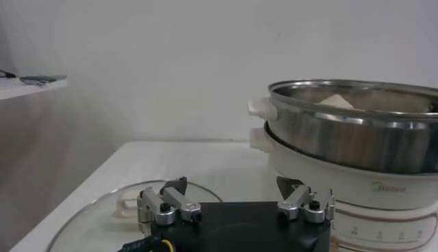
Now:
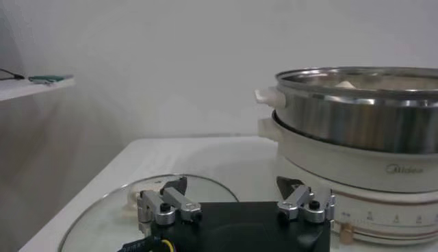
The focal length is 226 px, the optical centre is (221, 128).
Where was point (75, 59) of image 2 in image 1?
[69, 59]
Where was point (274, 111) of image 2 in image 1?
[266, 122]
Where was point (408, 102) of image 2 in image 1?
[394, 123]
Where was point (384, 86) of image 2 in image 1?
[374, 101]
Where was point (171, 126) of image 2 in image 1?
[164, 129]
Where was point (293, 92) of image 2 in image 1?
[284, 106]
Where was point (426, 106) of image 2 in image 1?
[411, 128]
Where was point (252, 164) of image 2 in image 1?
[244, 171]
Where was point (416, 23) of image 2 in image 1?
[407, 39]
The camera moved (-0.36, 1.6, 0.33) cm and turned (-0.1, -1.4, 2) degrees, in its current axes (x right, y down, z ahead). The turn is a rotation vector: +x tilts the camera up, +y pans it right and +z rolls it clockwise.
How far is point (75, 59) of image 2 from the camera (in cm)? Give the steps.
Match in image 1: (69, 59)
Lens distortion: small
Corrected for the turn = (69, 59) rotated by (0.1, 1.4, -2) degrees = (75, 65)
Disparity in y = 65 − 59 = 6 px, too small to triangulate
Estimated depth ≈ 66.7 cm
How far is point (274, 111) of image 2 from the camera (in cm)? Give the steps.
Match in image 1: (266, 122)
Lens distortion: small
Corrected for the turn = (266, 122) rotated by (0.1, 1.4, -2) degrees = (272, 120)
Disparity in y = 120 − 111 = 9 px, too small to triangulate
Estimated depth ≈ 41.1 cm
